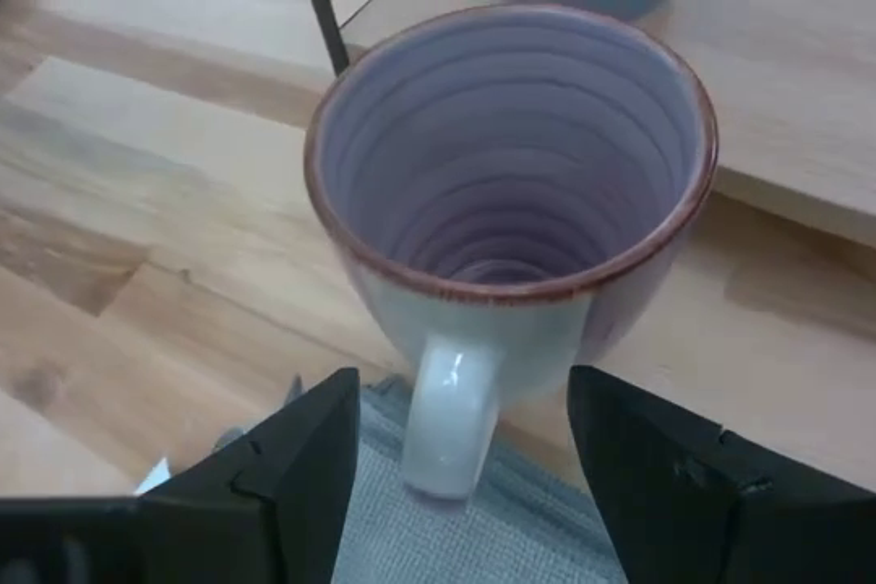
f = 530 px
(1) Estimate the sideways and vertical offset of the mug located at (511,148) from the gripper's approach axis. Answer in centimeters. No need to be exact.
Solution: 2 centimeters right, 4 centimeters up
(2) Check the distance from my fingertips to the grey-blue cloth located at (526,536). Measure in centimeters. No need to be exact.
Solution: 7 centimeters
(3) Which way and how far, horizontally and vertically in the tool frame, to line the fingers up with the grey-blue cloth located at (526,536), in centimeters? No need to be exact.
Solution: 2 centimeters right, 6 centimeters down
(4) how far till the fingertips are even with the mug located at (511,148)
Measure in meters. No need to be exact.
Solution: 0.07 meters
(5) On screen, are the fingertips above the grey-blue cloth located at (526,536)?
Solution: yes
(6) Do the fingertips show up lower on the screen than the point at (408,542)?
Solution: no
